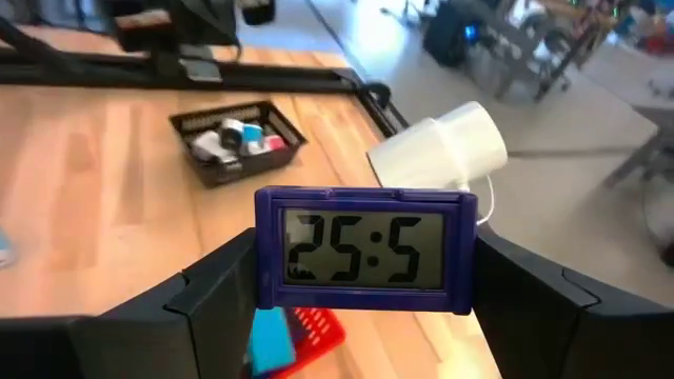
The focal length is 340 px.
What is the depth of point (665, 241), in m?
2.151
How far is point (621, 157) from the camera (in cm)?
284.7
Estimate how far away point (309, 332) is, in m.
0.326
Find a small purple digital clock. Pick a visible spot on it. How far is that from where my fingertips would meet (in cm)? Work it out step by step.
Where the fingertips would meet: pixel (368, 244), depth ≈ 10.9 cm
Small purple digital clock: pixel (363, 251), depth ≈ 9.2 cm
Forward = object depth - fingertip depth = 9.2 - 10.9 = -1.7 cm
Right of the fingertips ≈ -0.3 cm
Down from the fingertips ≈ -0.1 cm
Distance = √(forward² + right² + down²) = √((-1.7)² + (-0.3)² + (-0.1)²) = 1.7 cm
